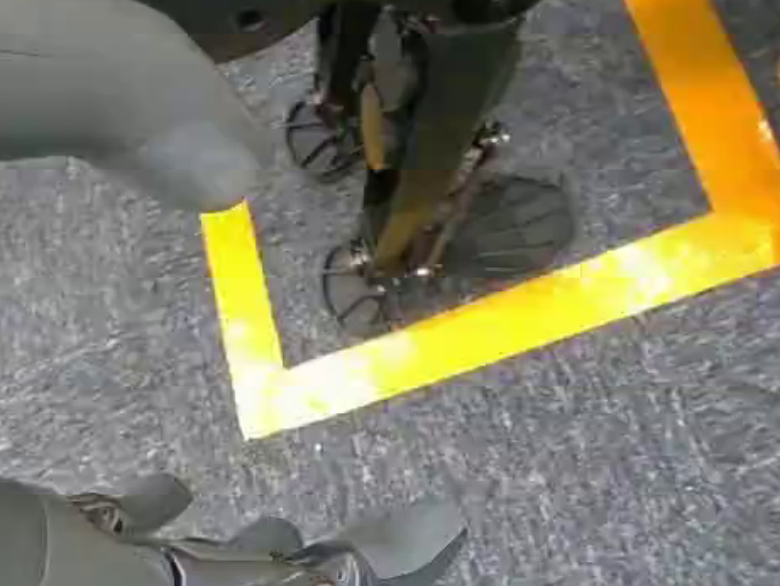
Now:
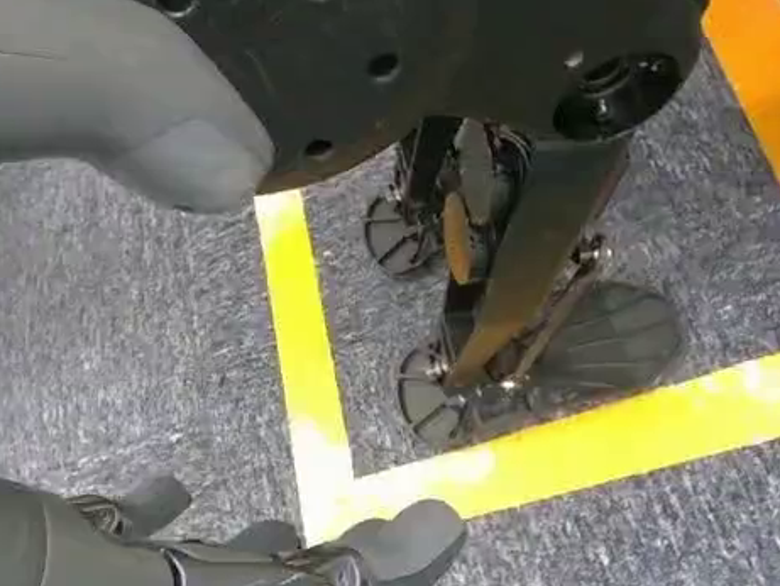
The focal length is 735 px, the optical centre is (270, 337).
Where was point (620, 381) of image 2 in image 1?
[521, 266]
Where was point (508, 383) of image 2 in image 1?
[422, 271]
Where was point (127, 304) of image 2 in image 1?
[55, 217]
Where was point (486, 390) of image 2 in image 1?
[403, 280]
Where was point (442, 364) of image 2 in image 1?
[362, 256]
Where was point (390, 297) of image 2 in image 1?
[312, 199]
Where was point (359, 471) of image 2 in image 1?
[288, 362]
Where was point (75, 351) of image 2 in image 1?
[4, 266]
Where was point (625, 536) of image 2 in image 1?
[525, 402]
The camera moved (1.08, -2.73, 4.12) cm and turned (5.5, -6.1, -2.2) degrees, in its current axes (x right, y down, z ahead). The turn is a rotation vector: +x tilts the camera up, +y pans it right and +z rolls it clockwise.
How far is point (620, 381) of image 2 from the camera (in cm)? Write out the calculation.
In image 1: (521, 266)
Lens distortion: small
With the camera's turn undone = (521, 266) rotated by (-5.5, 6.1, 2.2) degrees = (612, 347)
Disparity in y = 347 - 381 = -34 px
Pixels from centre = 347 - 337 = 10 px
Depth = (focal length × move down - pixels from centre × move ahead) / disparity = (735 × (-2.73) - 10 × 4.12) / (-34) = (-2006.55 - 41.2) / (-34) = -2047.75 / (-34) = 60.2 cm
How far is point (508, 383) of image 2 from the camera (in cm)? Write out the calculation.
In image 1: (422, 271)
Lens distortion: small
With the camera's turn undone = (422, 271) rotated by (-5.5, 6.1, 2.2) degrees = (506, 348)
Disparity in y = 348 - 383 = -35 px
Pixels from centre = 348 - 337 = 11 px
Depth = (focal length × move down - pixels from centre × move ahead) / disparity = (735 × (-2.73) - 11 × 4.12) / (-35) = (-2006.55 - 45.32) / (-35) = -2051.87 / (-35) = 58.6 cm
